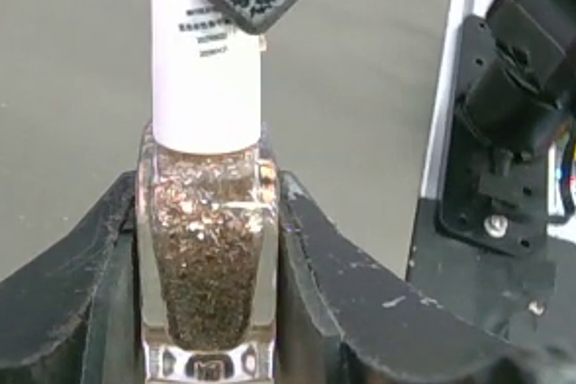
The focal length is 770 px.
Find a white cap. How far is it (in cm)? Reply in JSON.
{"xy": [208, 67], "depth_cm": 10.3}
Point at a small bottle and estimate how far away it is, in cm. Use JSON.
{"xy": [204, 277], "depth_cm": 10.9}
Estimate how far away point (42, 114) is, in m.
0.465
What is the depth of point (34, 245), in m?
0.414
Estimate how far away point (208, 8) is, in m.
0.102
